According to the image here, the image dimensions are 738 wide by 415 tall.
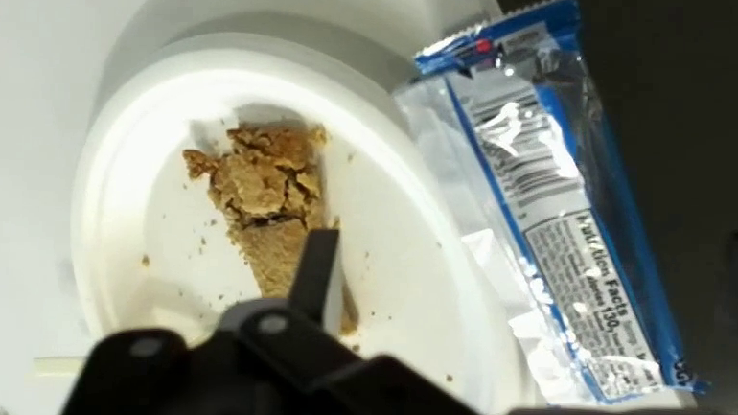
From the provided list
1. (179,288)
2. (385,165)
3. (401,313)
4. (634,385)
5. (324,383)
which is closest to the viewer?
(324,383)

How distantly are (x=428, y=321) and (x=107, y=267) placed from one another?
161 mm

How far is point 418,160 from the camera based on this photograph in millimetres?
223

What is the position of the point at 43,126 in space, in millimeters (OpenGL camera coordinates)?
(-157, 39, -346)

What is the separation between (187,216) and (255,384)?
0.210 meters

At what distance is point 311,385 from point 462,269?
0.143m

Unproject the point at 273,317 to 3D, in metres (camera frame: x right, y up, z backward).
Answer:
(-0.016, -0.018, -0.117)

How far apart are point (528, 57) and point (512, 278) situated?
0.205 ft

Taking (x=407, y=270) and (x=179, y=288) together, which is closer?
(x=407, y=270)

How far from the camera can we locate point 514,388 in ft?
0.759

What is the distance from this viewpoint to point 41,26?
12.74 inches

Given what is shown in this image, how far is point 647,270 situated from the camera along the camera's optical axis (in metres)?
0.198

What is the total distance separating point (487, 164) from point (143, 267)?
0.695 feet

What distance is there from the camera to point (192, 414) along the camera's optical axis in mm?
111

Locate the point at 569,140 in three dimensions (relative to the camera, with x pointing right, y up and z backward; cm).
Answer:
(5.0, 1.7, -17.3)

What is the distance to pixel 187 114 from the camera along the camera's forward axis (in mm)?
288

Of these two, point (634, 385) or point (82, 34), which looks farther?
point (82, 34)

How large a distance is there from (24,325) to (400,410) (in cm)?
38.1

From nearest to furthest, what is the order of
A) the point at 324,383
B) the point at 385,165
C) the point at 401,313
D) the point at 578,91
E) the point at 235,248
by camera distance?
the point at 324,383, the point at 578,91, the point at 385,165, the point at 401,313, the point at 235,248

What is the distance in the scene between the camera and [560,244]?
0.188m

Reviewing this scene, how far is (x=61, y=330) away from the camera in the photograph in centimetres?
39.2

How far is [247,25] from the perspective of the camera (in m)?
0.263

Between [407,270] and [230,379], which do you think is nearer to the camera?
[230,379]
